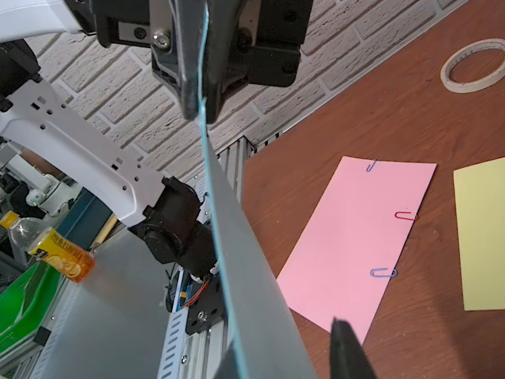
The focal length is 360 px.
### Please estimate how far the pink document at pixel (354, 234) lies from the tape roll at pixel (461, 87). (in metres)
0.230 m

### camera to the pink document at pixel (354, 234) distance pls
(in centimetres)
42.9 cm

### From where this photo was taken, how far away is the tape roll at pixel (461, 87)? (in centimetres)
47.4 cm

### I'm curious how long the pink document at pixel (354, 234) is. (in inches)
8.0 in

